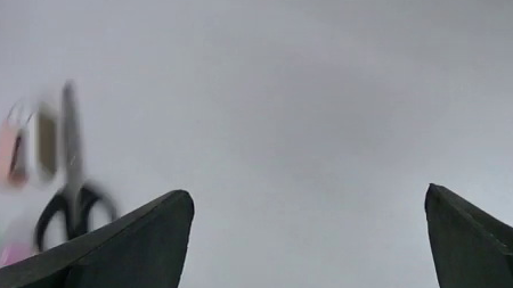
The TCP must translate sideways to align with the black-handled scissors at (74, 200), by 19.3 centimeters left.
In camera coordinates, the black-handled scissors at (74, 200) has a depth of 35.6 centimeters.
